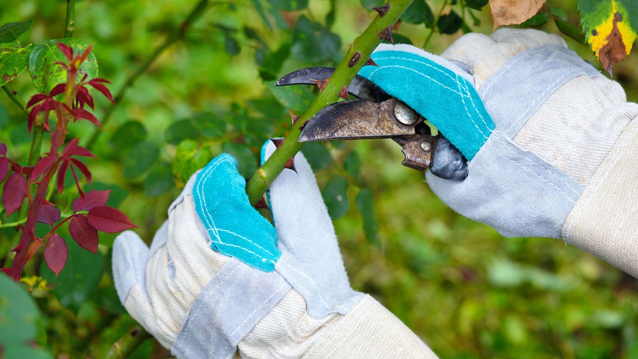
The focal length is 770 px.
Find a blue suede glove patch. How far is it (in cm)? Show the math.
Position in the image: (434, 96)
Edges: (373, 53), (489, 136)
Size in pixels = sqrt((489 - 373)^2 + (136 - 53)^2) = 143 px
Physical size: about 9.7 cm
Depth = focal length * physical size / size in pixels = 770 * 9.7 / 143 = 52.2 cm
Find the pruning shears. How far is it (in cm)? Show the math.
Position in the image: (378, 124)
Edges: (280, 79), (466, 165)
Size in pixels = sqrt((466 - 280)^2 + (165 - 79)^2) = 205 px
Physical size: about 14.1 cm
Depth = focal length * physical size / size in pixels = 770 * 14.1 / 205 = 53.0 cm
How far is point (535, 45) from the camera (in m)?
0.55
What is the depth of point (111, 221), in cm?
47.8
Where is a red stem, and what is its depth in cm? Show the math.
Position in the image: (45, 181)
Edges: (15, 278), (76, 72)
Size in pixels = sqrt((76 - 15)^2 + (278 - 72)^2) = 215 px
Physical size: about 12.7 cm
Depth = focal length * physical size / size in pixels = 770 * 12.7 / 215 = 45.5 cm
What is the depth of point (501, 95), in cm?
51.7
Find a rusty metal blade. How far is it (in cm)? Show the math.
Position in the image: (356, 122)
Edges: (303, 127), (417, 122)
Size in pixels = sqrt((417 - 303)^2 + (127 - 122)^2) = 114 px
Physical size: about 7.7 cm
Depth = focal length * physical size / size in pixels = 770 * 7.7 / 114 = 52.0 cm
